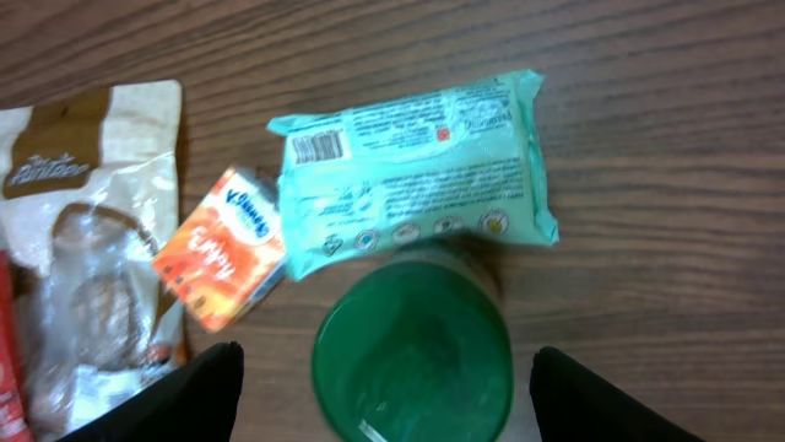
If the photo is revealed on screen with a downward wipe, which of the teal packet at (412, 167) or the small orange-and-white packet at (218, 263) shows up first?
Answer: the teal packet
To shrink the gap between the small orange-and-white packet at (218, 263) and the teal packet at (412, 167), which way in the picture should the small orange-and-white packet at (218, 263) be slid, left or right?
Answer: right
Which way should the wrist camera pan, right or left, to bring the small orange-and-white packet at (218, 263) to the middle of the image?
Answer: left
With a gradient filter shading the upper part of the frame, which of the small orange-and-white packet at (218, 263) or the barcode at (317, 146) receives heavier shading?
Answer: the barcode
